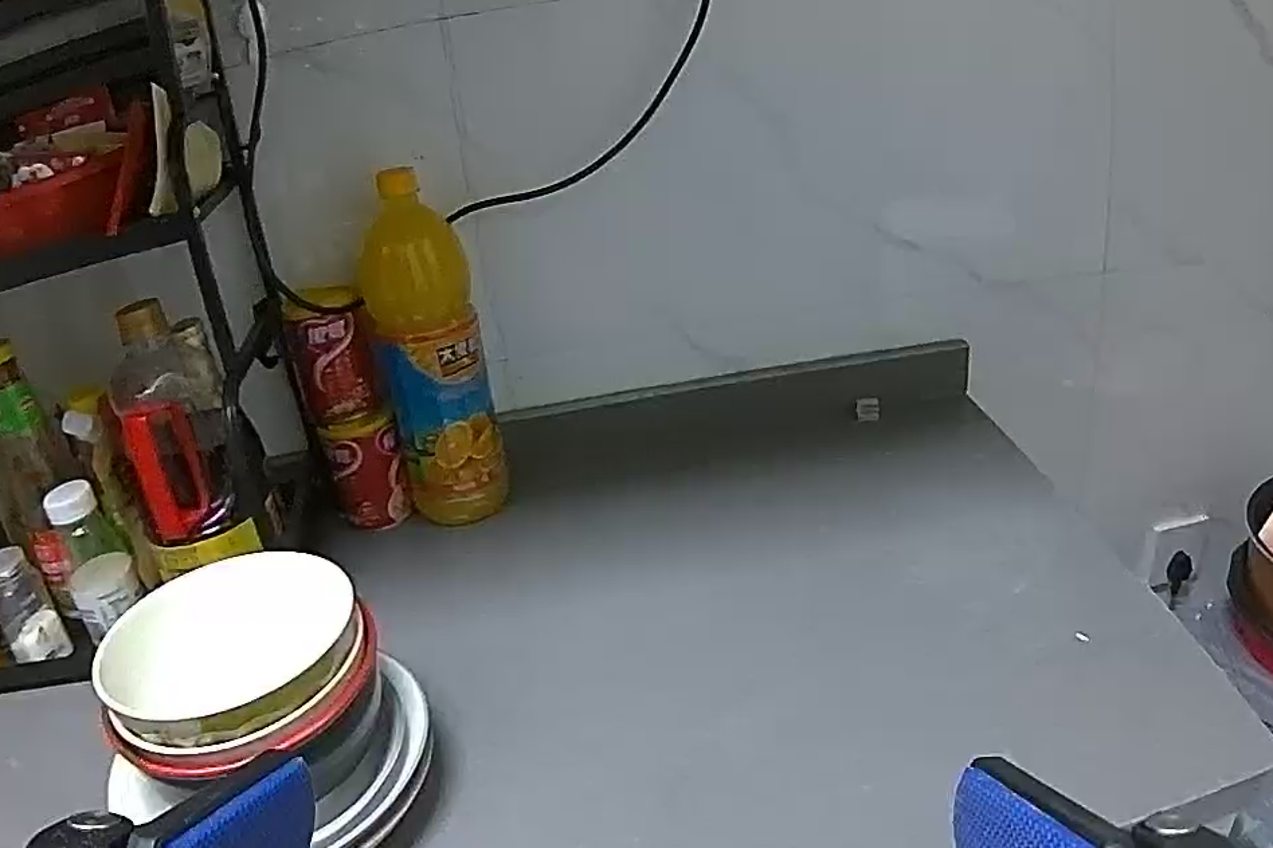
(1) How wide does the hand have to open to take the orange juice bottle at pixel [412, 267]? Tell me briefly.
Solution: Probably around 0.074 m.
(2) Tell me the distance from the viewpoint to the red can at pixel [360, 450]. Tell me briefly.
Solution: That's 0.745 m.
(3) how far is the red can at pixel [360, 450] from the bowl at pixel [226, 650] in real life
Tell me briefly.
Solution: My estimate is 0.279 m.
